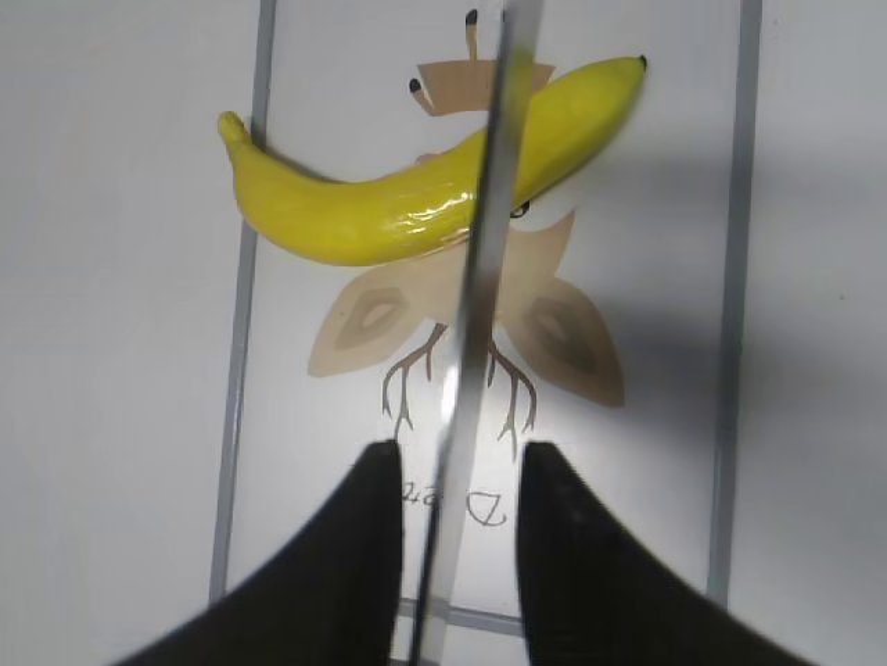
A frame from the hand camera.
fingers to the banana seen at column 376, row 214 how far
Give it in inches. 6.8
can u tell if the blade seen at column 478, row 278 is left or right of gripper right
What's the approach distance from the fingertips to the blade seen at column 478, row 278, in inches? 7.2
